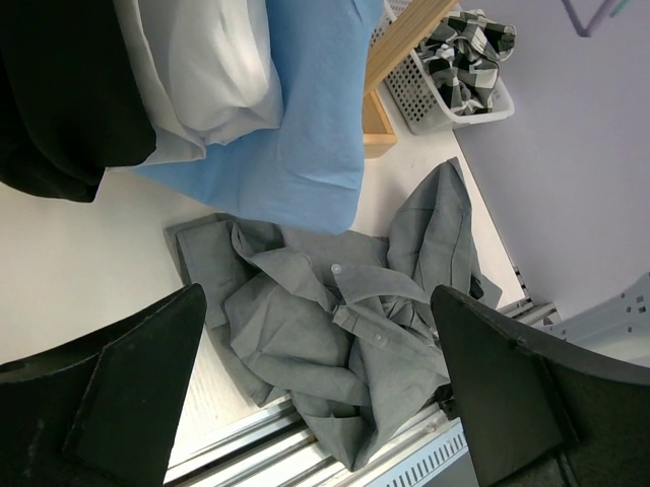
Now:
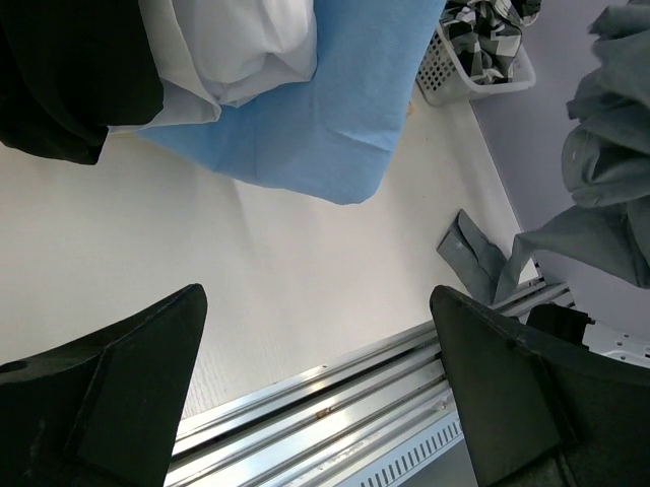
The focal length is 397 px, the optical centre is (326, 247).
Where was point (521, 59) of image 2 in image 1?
[500, 90]
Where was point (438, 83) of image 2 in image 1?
[420, 114]
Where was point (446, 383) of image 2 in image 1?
[436, 404]
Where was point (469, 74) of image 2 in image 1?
[449, 106]
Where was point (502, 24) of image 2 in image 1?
[479, 59]
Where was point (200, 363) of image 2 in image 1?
[193, 388]
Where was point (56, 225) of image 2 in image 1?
[53, 258]
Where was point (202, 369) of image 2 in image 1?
[194, 396]
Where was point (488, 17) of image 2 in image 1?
[465, 53]
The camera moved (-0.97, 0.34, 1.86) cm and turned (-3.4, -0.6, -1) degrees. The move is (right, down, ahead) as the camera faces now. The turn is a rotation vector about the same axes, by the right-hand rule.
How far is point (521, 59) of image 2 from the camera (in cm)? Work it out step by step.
In image 1: (500, 90)
Lens distortion: small
With the camera's turn undone = (500, 90) rotated by (3.4, 0.6, 1) degrees = (513, 64)
Disparity in x = 513 - 521 = -8 px, too small to triangulate
Depth by eye ~ 77.8 cm
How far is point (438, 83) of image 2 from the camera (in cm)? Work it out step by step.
In image 1: (420, 114)
Lens distortion: small
With the camera's turn undone = (420, 114) rotated by (3.4, 0.6, 1) degrees = (429, 89)
Disparity in x = 429 - 438 = -9 px, too small to triangulate
Depth by eye ~ 68.2 cm
